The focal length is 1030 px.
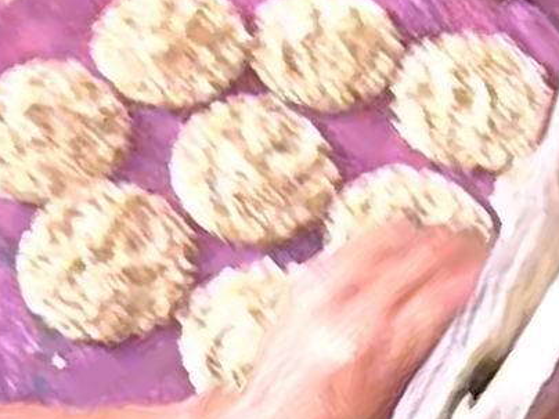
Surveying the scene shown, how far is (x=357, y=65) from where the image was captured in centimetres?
53.5

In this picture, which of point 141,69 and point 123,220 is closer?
point 123,220

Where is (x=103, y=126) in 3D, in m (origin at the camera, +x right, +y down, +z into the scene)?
(-0.087, -0.041, 0.512)

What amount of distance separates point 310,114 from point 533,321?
31.7 cm

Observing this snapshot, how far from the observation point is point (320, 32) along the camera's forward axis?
1.769ft

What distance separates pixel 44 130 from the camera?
19.87 inches

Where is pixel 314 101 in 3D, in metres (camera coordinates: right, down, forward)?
(0.018, -0.055, 0.528)

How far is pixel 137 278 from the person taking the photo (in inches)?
18.50

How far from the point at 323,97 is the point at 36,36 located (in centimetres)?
15.3

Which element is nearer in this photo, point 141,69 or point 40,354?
point 40,354

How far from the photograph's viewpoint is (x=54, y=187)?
1.610 ft

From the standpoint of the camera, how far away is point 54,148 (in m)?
0.501

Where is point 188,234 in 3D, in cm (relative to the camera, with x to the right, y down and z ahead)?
(-4.2, 1.2, 48.5)

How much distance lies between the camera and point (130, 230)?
18.85 inches

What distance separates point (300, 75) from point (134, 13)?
0.313ft

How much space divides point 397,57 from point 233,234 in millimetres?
136

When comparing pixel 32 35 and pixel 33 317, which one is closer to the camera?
pixel 33 317

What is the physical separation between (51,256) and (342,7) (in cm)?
20.6

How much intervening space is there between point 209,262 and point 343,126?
10.2 centimetres

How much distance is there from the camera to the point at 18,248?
0.474m

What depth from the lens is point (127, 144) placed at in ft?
1.671
